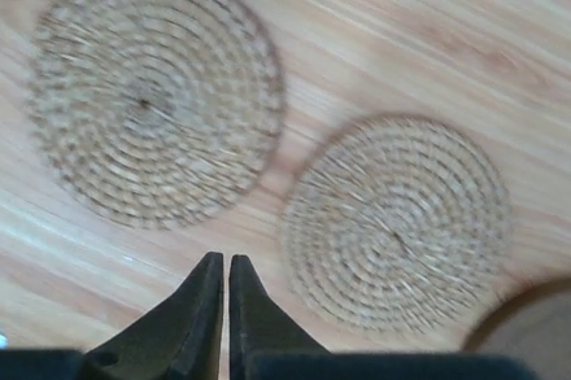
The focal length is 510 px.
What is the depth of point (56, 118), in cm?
21.2
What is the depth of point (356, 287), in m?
0.223
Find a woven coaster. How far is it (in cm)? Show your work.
Position in the image: (155, 101)
Opposite edges: (29, 97), (283, 97)
Size in pixels = 283 - 29 = 254 px
Physical size ≈ 10.6 cm
Depth = focal length * physical size / size in pixels = 510 * 10.6 / 254 = 21.3 cm
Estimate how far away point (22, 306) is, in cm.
24.0
